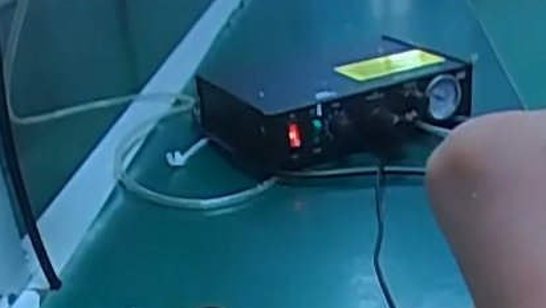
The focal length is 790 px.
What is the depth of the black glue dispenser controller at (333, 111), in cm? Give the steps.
Edge pixels: (201, 127), (472, 70)
Real span ≈ 28.3 cm
Apparent span = √((472 − 201)² + (127 − 70)²) = 277 px
Distance = focal length × real span / apparent span = 790 × 28.3 / 277 = 80.7 cm
